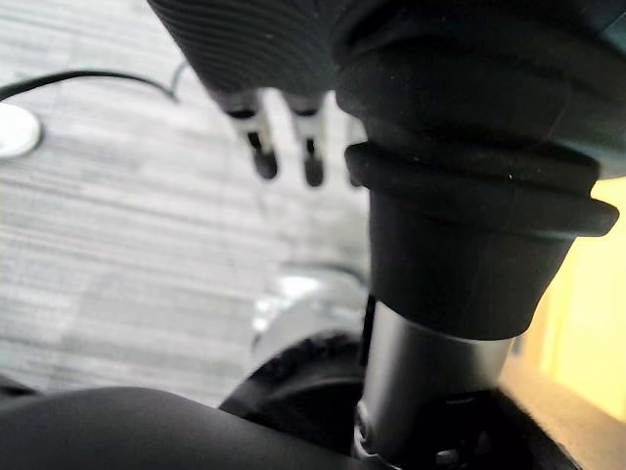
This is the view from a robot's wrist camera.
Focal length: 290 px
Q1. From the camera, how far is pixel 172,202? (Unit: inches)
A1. Around 23.7 in

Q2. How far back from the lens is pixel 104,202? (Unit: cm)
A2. Around 59.1 cm

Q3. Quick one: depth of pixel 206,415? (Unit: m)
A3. Around 0.082 m

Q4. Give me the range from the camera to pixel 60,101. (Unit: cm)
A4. Around 59.5 cm

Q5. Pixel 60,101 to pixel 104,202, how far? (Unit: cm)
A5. Around 22.2 cm

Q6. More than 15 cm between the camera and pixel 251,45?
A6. No

